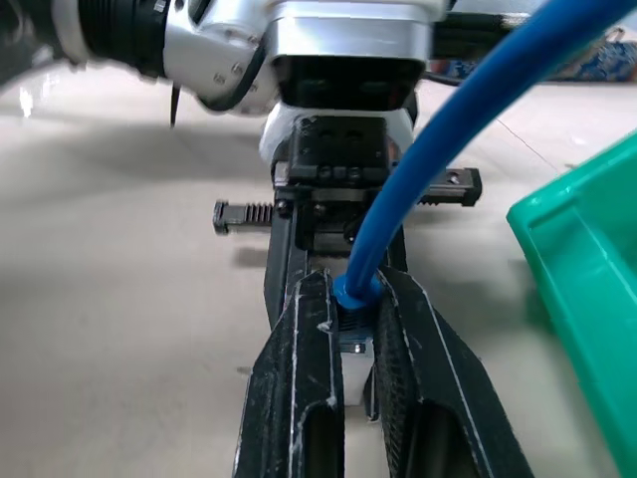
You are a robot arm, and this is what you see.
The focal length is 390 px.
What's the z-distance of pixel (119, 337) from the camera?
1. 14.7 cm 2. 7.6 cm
1
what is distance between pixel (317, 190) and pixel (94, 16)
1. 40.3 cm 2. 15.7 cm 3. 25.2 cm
2
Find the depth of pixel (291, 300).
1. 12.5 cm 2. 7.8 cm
2
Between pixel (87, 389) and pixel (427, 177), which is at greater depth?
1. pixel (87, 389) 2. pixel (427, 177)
1
